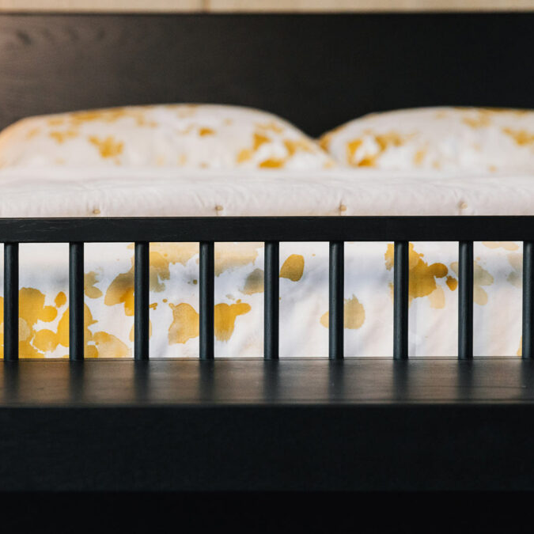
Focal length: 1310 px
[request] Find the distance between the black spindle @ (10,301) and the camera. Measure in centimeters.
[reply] ~168.1 cm
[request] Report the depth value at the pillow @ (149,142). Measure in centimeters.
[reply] ~258.8 cm
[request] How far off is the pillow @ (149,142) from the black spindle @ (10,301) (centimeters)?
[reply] ~97.6 cm
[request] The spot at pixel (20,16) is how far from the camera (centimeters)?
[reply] ~292.2 cm
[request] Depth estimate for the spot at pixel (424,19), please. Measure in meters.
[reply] ~2.924 m
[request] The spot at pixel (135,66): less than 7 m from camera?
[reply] Yep
